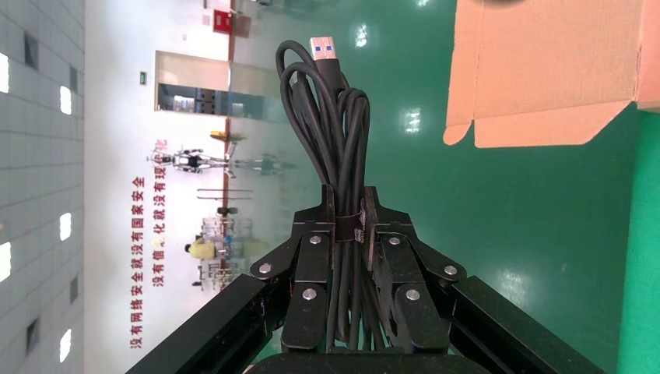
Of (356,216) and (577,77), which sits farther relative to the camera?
(577,77)

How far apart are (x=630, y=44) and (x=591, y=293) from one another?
25.1cm

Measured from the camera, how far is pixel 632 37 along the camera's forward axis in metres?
0.31

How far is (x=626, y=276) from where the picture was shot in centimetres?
33.5

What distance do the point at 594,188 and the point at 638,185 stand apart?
38 millimetres

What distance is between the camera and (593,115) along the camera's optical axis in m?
0.33

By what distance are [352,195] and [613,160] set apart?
33.6 centimetres

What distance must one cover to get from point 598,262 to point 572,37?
24.0cm

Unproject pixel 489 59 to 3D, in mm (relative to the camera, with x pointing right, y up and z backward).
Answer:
(210, 174, -446)

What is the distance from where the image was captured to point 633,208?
13.01 inches

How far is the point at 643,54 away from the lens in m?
0.30

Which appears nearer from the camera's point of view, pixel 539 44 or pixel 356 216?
pixel 356 216

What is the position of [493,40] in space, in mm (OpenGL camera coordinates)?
(214, 198, -443)

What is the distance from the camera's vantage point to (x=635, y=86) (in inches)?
12.02

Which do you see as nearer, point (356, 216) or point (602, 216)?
point (356, 216)

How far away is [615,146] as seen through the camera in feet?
1.12

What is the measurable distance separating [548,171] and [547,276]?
12.6 centimetres

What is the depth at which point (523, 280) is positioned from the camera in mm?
426

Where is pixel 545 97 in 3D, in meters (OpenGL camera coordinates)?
(0.241, 0.104, -0.376)

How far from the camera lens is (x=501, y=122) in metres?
0.43

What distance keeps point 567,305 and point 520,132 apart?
0.21 metres
